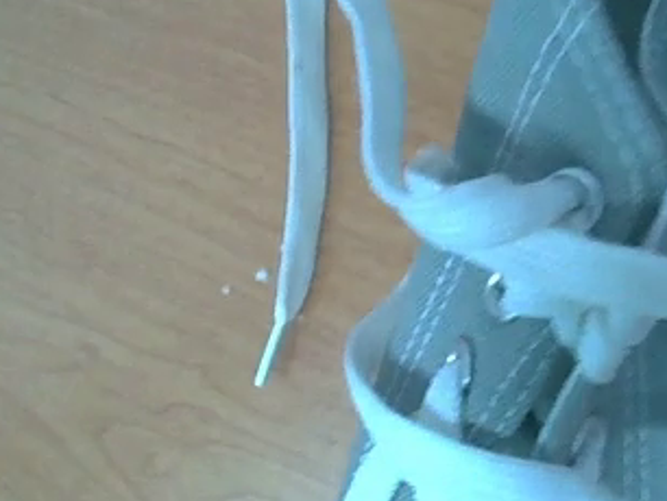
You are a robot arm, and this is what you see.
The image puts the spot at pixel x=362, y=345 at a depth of 15.2 centimetres.
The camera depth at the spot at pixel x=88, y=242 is 26.9 centimetres.
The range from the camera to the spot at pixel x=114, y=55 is 26.4 centimetres.
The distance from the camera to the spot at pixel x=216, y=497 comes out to 23.8 centimetres.
